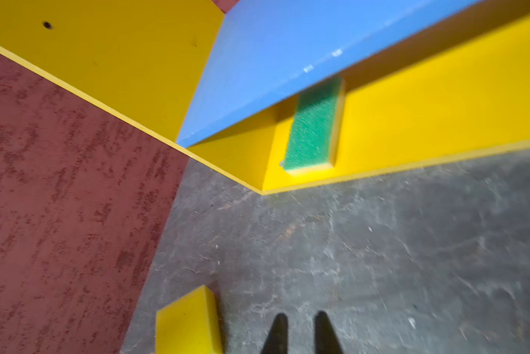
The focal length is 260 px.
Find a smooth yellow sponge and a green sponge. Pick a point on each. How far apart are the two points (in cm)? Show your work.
Smooth yellow sponge: pixel (188, 330), depth ≈ 31.3 cm
Green sponge: pixel (315, 126), depth ≈ 31.2 cm
Difference across the image ≈ 27.9 cm
Depth difference = 31.3 − 31.2 = 0.1 cm
Distance = √(difference across the image² + depth difference²) = √(27.9² + 0.1²) = 27.9 cm
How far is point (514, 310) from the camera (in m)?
0.162
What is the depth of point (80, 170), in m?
0.533
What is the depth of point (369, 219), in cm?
25.3
